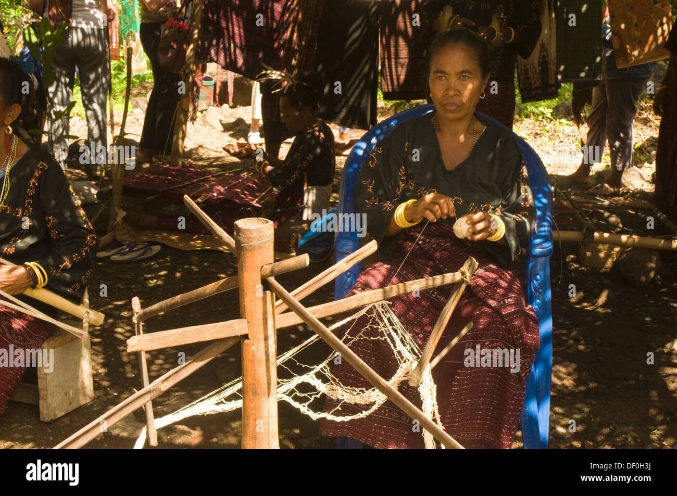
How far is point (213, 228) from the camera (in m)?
1.799
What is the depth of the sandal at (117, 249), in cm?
525.8
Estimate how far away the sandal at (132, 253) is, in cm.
521.1
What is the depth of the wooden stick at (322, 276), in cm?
193.3
